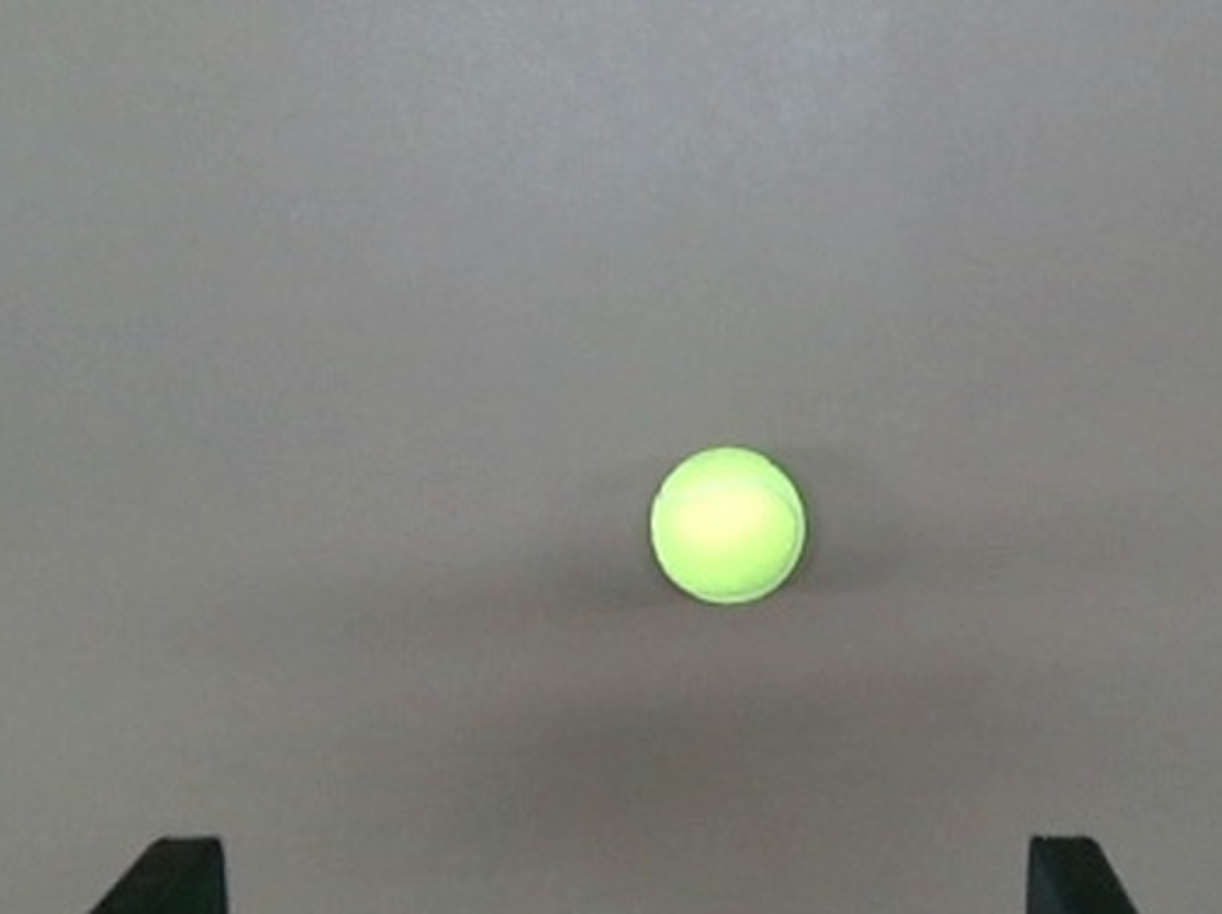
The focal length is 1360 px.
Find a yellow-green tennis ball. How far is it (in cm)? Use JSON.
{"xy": [726, 509], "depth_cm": 55.0}
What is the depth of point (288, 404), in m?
0.577
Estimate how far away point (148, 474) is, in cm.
58.0
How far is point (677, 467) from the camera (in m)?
0.574
